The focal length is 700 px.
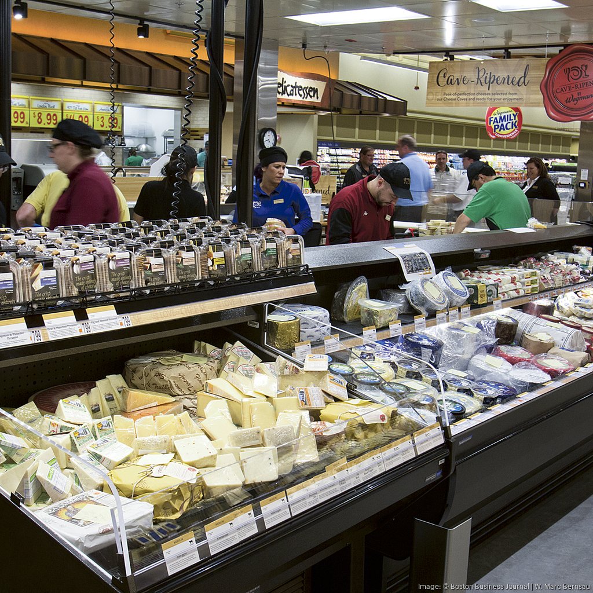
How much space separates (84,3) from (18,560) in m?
6.55

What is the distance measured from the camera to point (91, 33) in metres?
9.64

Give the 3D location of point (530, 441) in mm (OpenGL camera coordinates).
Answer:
(934, -580, -2793)

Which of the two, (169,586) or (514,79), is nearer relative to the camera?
(169,586)

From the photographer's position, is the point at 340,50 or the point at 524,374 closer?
the point at 524,374

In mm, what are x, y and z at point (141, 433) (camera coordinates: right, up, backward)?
(-439, -386, -1972)

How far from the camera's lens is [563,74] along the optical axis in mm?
7297

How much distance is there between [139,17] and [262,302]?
6447 mm

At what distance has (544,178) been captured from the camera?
24.8 ft

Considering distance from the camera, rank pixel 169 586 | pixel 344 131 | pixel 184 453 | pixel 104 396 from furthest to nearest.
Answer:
pixel 344 131 > pixel 104 396 > pixel 184 453 > pixel 169 586

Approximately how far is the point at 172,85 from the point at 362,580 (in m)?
8.66

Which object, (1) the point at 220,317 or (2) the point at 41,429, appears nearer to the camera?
(2) the point at 41,429

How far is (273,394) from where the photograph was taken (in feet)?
7.43

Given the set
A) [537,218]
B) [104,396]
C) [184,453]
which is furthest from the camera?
[537,218]

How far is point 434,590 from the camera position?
2.30 metres

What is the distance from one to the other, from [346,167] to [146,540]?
14.5m

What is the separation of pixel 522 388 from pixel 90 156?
2.44 metres

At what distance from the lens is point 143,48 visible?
10352mm

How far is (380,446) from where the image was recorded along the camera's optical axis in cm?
213

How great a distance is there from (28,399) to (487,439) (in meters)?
1.59

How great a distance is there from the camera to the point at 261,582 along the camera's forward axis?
5.78 ft

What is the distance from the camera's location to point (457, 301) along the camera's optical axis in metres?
3.53

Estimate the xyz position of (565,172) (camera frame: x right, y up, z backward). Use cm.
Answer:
(748, 345, -1944)
